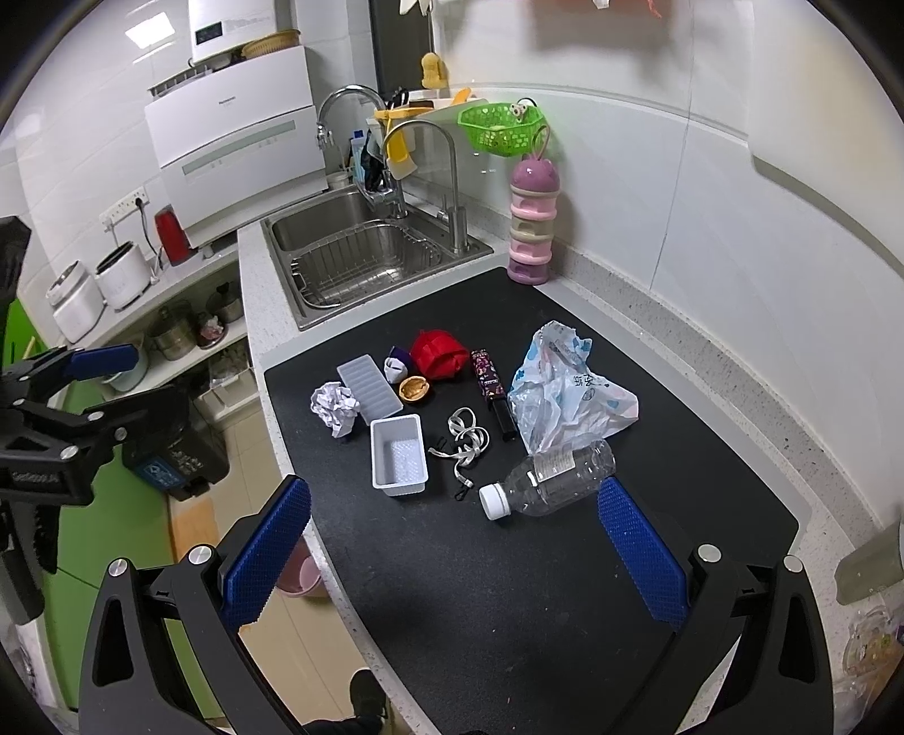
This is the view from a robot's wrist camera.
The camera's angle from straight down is 44 deg.
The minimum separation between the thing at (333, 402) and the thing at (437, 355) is 0.09 m.
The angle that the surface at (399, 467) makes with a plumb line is 89 deg.
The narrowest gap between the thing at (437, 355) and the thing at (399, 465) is 0.07 m.
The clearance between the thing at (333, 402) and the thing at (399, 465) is 0.02 m.
